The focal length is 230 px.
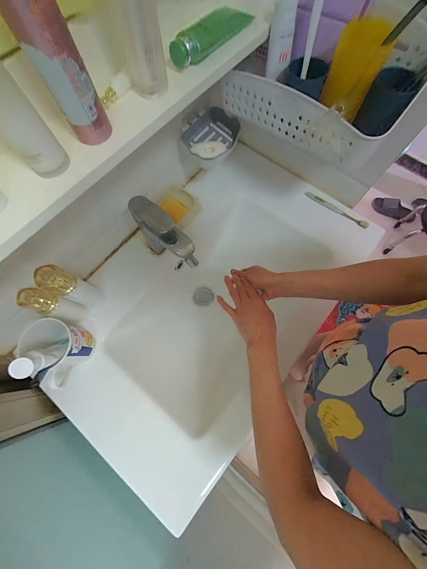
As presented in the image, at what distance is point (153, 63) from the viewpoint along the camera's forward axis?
0.277 meters

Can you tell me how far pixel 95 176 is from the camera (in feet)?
0.947

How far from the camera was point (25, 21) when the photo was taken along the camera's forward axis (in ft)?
0.592

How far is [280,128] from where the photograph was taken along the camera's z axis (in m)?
0.438

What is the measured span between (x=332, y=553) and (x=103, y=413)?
0.424 meters

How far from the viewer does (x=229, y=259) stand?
70.8 centimetres

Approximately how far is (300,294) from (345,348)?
120 millimetres

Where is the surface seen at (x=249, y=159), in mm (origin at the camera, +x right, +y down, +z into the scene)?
(113, -397, 727)

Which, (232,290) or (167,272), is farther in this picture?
(167,272)

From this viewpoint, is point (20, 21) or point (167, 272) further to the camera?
point (167, 272)

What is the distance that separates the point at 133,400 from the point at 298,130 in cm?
62.1

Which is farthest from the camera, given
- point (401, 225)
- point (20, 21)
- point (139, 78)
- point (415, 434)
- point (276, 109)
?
point (401, 225)

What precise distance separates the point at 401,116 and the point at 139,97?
397 millimetres

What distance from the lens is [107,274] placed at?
1.936 feet

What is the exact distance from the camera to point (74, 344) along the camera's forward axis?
435 millimetres

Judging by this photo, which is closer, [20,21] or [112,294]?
[20,21]

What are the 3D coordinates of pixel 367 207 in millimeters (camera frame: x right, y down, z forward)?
(1006, -503, 1496)

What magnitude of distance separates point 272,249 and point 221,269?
0.165 metres

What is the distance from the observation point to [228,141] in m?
0.551

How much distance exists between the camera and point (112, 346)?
1.755 ft

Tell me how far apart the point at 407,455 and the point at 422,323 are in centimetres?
13.9

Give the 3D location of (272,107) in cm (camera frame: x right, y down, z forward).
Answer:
(10.6, -32.2, 41.7)

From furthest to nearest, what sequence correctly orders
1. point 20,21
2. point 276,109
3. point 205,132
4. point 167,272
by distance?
1. point 167,272
2. point 205,132
3. point 276,109
4. point 20,21
